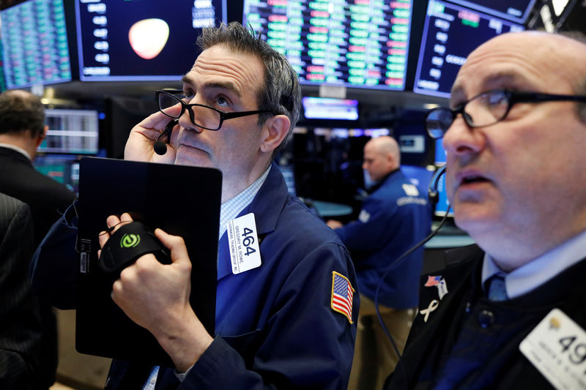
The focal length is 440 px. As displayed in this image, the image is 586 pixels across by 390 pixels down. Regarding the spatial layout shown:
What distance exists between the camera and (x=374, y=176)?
336 centimetres

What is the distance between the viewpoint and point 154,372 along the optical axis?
111 cm

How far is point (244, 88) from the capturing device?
120cm

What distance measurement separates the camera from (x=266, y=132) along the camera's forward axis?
4.19 feet

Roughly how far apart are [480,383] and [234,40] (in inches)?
41.3

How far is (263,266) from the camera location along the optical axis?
1.07 meters

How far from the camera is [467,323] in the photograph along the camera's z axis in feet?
2.36

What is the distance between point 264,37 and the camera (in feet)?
7.79

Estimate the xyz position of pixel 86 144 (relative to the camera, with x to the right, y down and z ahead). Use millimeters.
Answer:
(-1468, -358, 3119)

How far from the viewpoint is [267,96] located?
1253 millimetres

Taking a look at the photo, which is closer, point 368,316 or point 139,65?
point 139,65

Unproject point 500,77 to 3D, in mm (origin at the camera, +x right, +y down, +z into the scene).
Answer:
(319, -180, 676)

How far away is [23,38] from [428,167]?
3164 mm

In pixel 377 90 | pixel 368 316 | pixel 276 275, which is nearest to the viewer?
pixel 276 275

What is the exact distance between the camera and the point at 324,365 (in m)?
0.90

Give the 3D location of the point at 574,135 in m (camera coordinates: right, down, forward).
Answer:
(0.40, -0.09, 0.63)

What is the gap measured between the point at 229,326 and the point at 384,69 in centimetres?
202

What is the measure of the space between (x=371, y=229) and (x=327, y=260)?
6.51 feet

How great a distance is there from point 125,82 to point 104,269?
1.85 meters

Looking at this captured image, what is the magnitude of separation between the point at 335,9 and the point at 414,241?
1.59 m

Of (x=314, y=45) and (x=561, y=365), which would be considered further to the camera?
(x=314, y=45)

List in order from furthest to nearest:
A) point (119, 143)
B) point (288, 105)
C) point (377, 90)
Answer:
1. point (377, 90)
2. point (119, 143)
3. point (288, 105)
